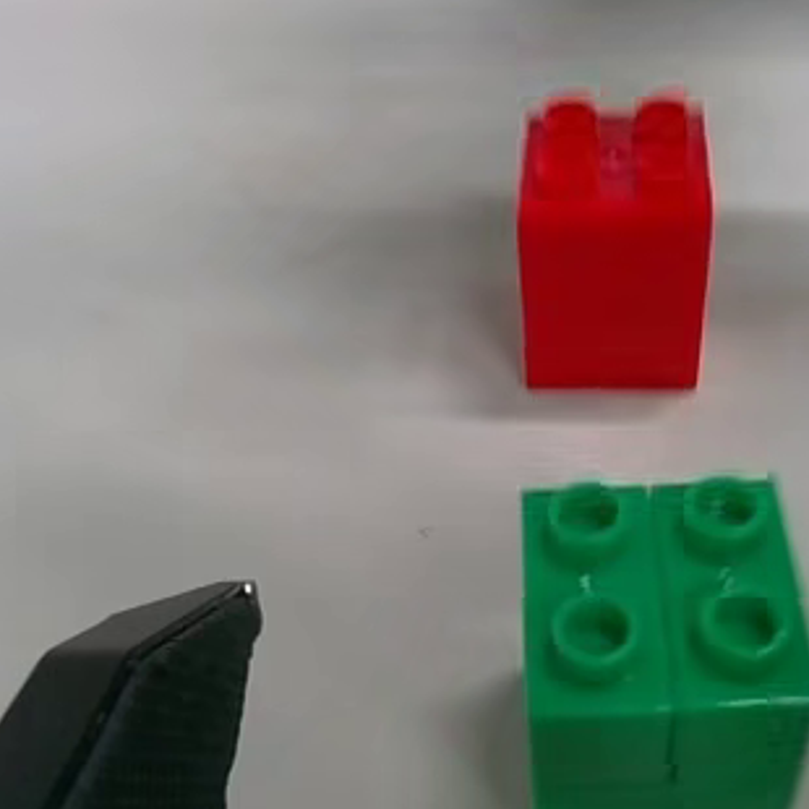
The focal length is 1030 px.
Along its longest axis, how long is the red cube at (617, 191)?
4.8 cm.
How far should the jaws open to grab the red cube at (617, 191)?
3.1 cm.
what is distance of the red cube at (617, 191) to the camera
16.7 cm.
